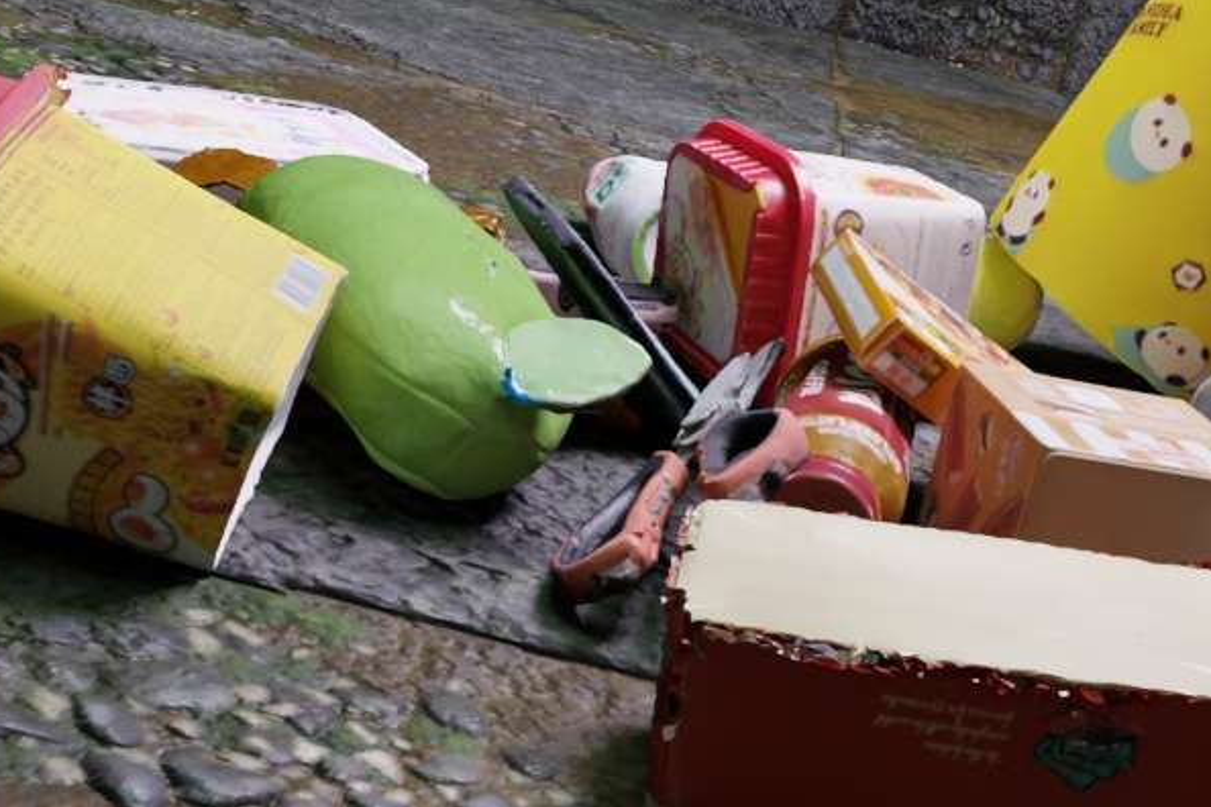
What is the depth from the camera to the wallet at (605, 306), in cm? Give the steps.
Edge pixels: (502, 183), (681, 421)
Actual span across the line of sight ≈ 12.2 cm
Span in pixels = √((681 - 502)² + (421 - 183)²) = 298 px
Focal length ≈ 1870 px
Distance = focal length × actual span / span in pixels = 1870 × 12.2 / 298 = 76.6 cm
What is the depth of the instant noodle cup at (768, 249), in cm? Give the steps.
Edge pixels: (658, 246), (982, 246)
Actual span across the line of sight ≈ 14.9 cm
Span in pixels = 982 - 658 = 324 px
Distance = focal length × actual span / span in pixels = 1870 × 14.9 / 324 = 86.0 cm
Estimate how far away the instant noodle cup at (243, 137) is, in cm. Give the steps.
Edge pixels: (90, 122), (427, 163)
Actual span across the line of sight ≈ 16.5 cm
Span in pixels = √((427 - 90)² + (163 - 122)²) = 339 px
Distance = focal length × actual span / span in pixels = 1870 × 16.5 / 339 = 91.0 cm
